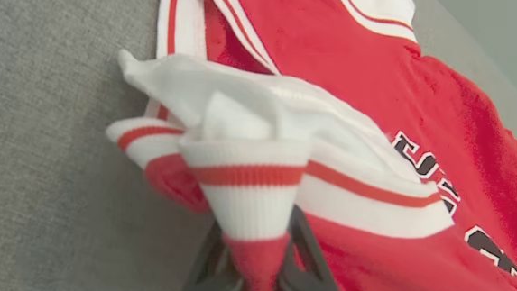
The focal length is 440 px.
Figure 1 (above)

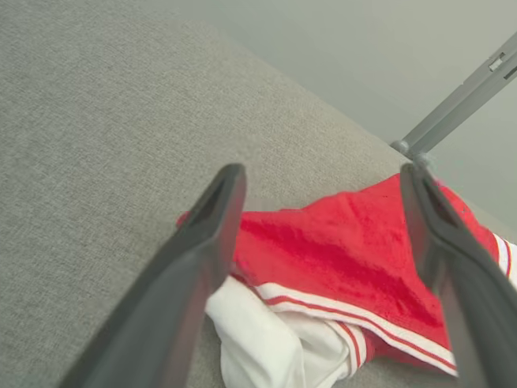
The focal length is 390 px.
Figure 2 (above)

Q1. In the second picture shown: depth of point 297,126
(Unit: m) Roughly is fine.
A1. approximately 0.38 meters

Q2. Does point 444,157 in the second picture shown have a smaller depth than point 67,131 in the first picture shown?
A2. no

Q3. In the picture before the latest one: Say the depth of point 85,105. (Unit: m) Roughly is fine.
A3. approximately 0.16 meters

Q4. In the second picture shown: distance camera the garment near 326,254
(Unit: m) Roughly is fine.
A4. approximately 0.25 meters

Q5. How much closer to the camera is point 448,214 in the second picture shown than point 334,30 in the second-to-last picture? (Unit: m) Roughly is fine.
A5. 0.19 meters

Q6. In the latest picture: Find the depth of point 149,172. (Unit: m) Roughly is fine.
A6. approximately 0.26 meters

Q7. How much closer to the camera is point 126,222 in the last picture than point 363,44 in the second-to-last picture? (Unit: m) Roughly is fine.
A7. 0.05 meters

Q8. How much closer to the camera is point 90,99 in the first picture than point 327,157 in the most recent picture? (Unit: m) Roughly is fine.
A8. 0.20 meters

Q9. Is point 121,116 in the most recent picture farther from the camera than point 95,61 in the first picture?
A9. yes

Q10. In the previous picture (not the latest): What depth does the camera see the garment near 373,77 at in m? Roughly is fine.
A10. approximately 0.28 meters

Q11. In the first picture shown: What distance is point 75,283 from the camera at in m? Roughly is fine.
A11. approximately 0.15 meters

